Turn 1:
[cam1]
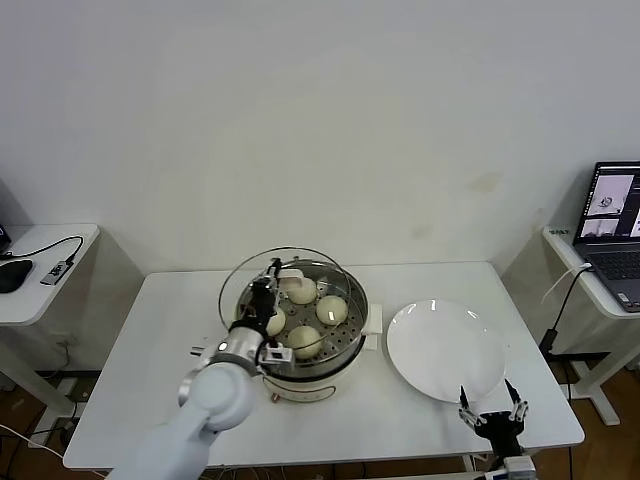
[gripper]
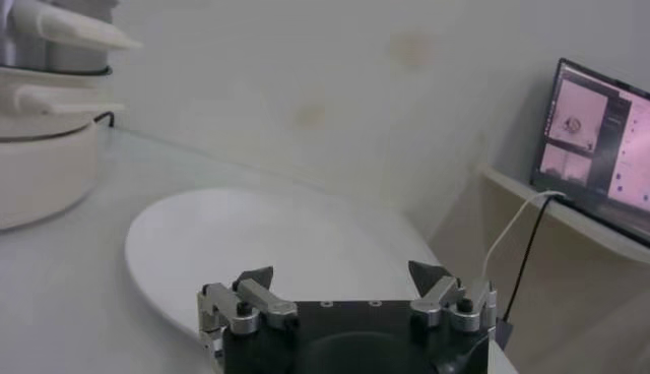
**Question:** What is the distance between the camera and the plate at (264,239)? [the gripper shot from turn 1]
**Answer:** 436 mm.

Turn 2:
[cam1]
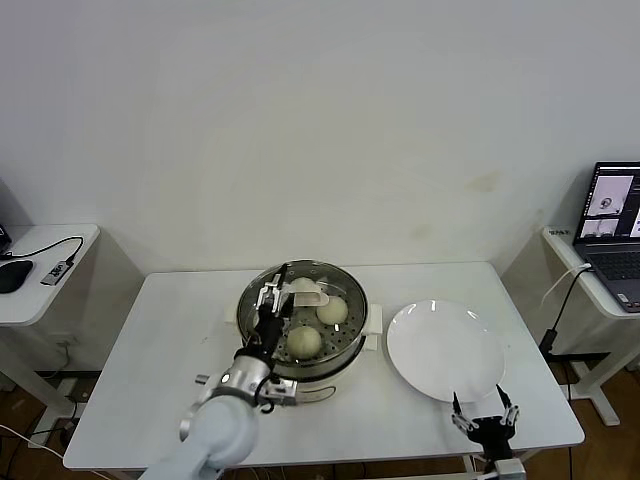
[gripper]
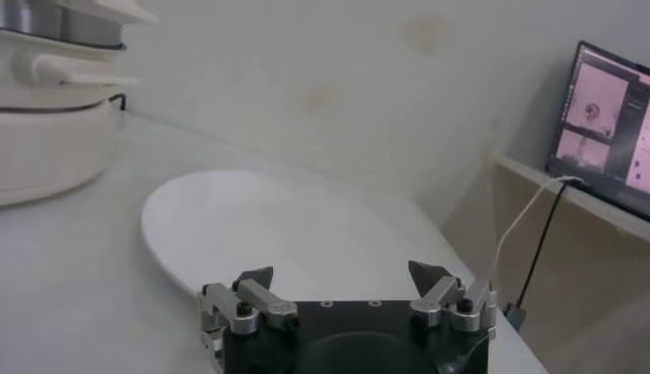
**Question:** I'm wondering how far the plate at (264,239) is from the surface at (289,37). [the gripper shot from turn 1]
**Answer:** 392 mm.

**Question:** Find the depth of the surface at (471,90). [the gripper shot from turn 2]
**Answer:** 672 mm.

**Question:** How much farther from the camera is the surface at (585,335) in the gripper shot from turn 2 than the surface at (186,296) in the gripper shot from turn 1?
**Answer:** 591 mm.

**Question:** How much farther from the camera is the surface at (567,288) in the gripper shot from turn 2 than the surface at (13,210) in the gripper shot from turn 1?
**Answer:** 524 mm.

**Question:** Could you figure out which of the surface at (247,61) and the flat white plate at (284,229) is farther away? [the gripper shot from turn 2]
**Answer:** The surface at (247,61).

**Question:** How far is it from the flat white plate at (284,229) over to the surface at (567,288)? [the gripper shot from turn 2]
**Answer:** 785 mm.

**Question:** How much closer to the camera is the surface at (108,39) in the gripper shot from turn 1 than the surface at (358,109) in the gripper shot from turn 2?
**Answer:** 393 mm.

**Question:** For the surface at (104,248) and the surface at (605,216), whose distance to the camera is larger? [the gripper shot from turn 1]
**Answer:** The surface at (605,216).

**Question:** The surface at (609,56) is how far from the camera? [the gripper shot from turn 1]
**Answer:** 681 mm.

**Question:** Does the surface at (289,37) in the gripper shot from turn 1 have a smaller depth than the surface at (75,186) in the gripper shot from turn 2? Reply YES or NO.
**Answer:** NO.

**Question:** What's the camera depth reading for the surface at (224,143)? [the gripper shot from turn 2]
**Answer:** 654 mm.

